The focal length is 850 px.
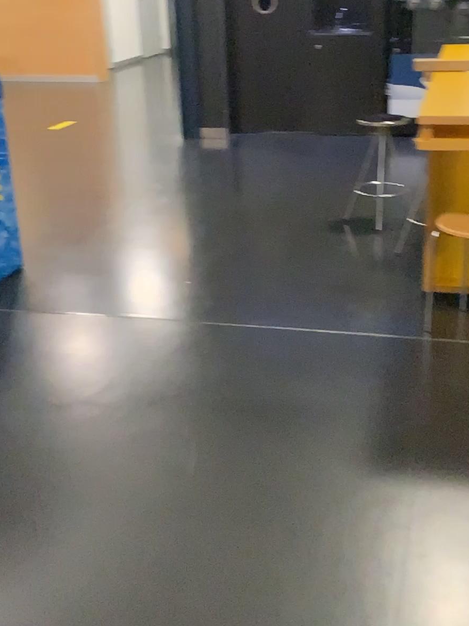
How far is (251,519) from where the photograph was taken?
7.70 ft

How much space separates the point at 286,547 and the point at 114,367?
1.21 meters

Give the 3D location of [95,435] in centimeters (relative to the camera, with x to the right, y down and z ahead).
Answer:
(-45, 39, 278)

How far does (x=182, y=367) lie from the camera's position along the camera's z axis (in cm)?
319

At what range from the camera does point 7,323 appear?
3649 mm

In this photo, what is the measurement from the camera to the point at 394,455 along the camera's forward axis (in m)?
2.60

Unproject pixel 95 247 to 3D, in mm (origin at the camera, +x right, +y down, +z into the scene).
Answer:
(-738, -346, 4508)

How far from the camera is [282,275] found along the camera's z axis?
4.02 metres

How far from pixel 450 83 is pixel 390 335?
1.04m

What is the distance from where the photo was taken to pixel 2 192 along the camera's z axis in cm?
399

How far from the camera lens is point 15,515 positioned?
2412 millimetres

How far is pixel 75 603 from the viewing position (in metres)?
2.09

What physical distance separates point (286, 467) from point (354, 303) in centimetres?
127

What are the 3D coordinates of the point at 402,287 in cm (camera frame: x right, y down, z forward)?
(76, -11, 382)

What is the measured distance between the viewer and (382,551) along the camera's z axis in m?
2.20
